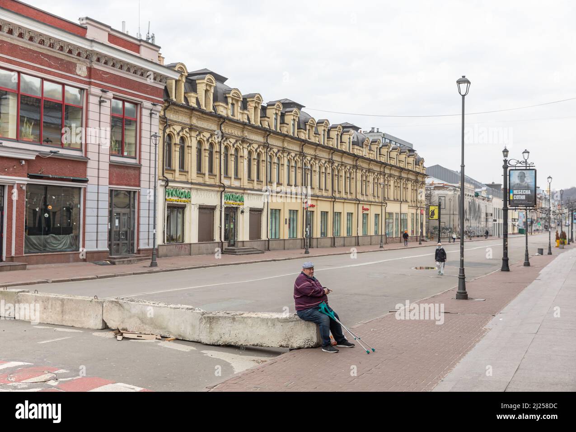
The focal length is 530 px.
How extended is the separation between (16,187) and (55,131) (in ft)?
11.8

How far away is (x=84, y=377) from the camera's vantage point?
764 cm

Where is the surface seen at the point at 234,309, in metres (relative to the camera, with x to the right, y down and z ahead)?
(-1.39, 2.43, 13.67)

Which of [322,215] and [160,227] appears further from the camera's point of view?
[322,215]

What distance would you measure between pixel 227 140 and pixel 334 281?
65.5ft

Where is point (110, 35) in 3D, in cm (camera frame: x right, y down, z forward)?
(-948, -963, 2811)

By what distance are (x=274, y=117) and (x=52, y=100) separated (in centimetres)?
2259

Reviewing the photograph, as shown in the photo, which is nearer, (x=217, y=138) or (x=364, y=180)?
(x=217, y=138)

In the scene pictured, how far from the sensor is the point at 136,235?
29756 millimetres

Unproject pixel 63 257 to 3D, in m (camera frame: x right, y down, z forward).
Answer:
(-10.89, 2.03, 25.59)

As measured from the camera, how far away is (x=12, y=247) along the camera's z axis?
75.9 feet

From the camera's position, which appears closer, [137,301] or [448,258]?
[137,301]

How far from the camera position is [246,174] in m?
40.8

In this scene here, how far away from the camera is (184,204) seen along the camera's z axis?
113 feet

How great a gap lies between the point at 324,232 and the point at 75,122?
3024 cm

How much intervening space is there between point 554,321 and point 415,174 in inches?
2573

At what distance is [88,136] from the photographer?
2666cm

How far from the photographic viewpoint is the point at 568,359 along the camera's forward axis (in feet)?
26.9

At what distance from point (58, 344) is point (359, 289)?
1144 centimetres

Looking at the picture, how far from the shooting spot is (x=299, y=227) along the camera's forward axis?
158 ft

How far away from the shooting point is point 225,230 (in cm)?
3852
